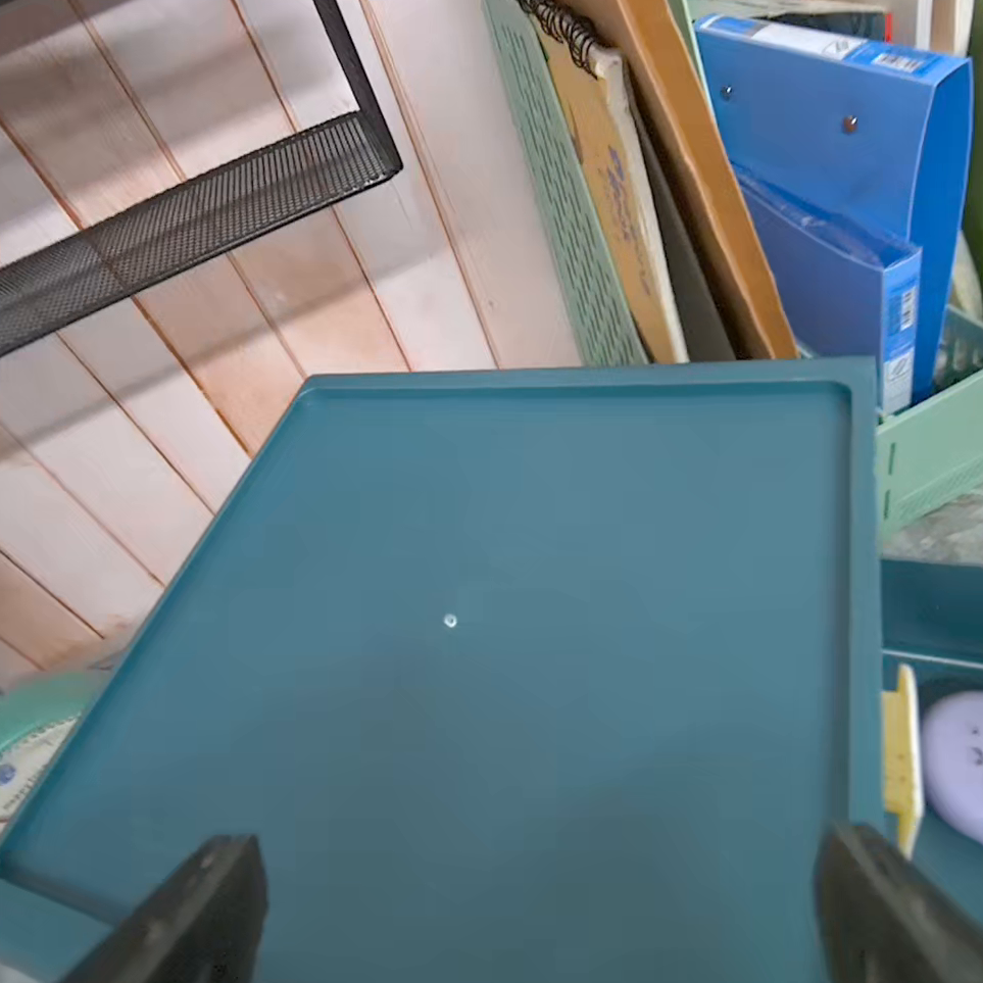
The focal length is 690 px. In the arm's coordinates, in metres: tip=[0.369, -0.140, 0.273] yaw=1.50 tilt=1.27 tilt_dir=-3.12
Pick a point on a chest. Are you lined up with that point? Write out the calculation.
Chest: pixel (477, 529)
Spot straight below the gripper: (603, 929)
Offset right in the image ~ -0.030 m
Offset up in the image ~ 0.092 m
Image right, in the arm's axes = (cos(yaw), sin(yaw)) = (cos(1.50), sin(1.50)) = (0.071, 0.997)
Image up, in the arm's axes = (-sin(yaw), cos(yaw)) = (-0.997, 0.071)
Move = offset right * image right + offset up * image up = -0.030 * (0.071, 0.997) + 0.092 * (-0.997, 0.071) = (-0.094, -0.023) m
Goal = tip + move = (0.369, -0.140) + (-0.094, -0.023) = (0.275, -0.163) m
Length of the move = sqrt((-0.094)**2 + (-0.023)**2) = 0.097 m
Lined up (within 0.02 m)? 0.097 >= 0.02, so no
